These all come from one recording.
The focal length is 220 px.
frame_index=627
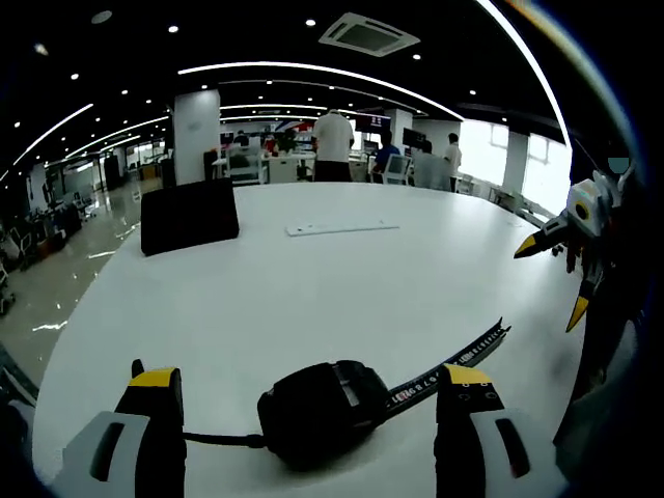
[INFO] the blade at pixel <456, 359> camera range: 0.20 m
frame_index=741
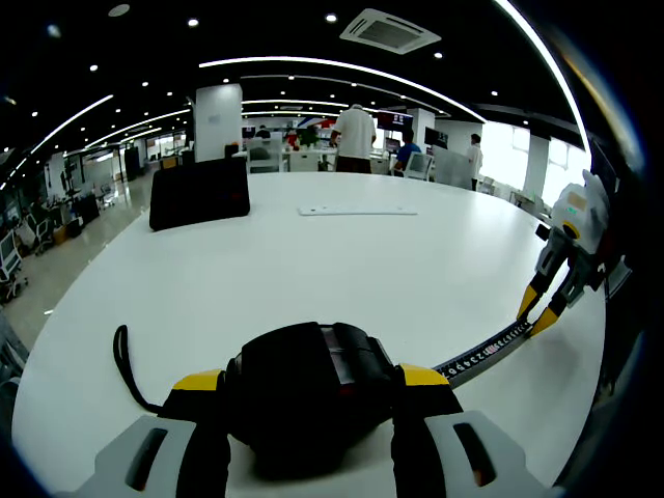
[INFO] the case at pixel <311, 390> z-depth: 0.07 m
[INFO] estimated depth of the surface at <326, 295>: 0.23 m
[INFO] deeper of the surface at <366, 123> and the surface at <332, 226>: The surface at <366, 123>
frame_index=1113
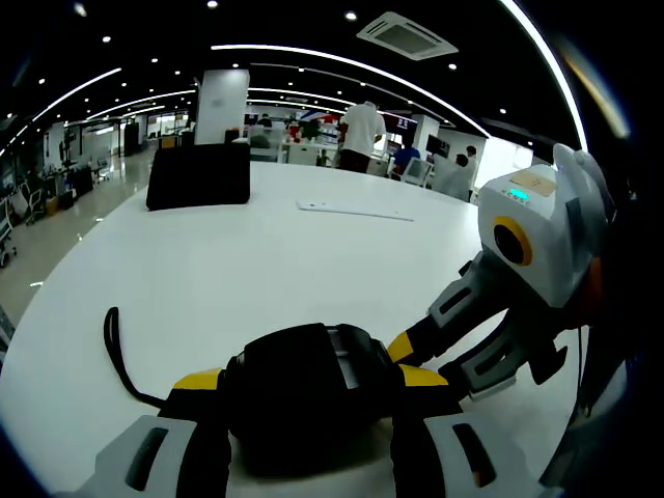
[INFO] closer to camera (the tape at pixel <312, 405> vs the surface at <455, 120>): The tape at pixel <312, 405>
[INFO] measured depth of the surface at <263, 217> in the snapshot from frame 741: 0.41 m
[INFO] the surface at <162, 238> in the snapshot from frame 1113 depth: 0.26 m
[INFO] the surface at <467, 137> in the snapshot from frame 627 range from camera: 4.28 m
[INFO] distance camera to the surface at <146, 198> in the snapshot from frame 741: 2.94 m
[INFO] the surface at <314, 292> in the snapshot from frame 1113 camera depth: 0.23 m
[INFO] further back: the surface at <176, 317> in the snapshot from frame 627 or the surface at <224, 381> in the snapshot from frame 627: The surface at <176, 317> in the snapshot from frame 627
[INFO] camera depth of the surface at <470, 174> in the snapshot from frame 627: 4.52 m
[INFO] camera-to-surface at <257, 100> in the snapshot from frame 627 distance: 4.74 m
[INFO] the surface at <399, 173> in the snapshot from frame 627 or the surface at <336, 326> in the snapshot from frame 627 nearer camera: The surface at <336, 326> in the snapshot from frame 627
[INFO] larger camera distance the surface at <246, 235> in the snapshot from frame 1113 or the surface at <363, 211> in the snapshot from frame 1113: The surface at <363, 211> in the snapshot from frame 1113
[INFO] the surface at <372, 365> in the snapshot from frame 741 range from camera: 0.08 m
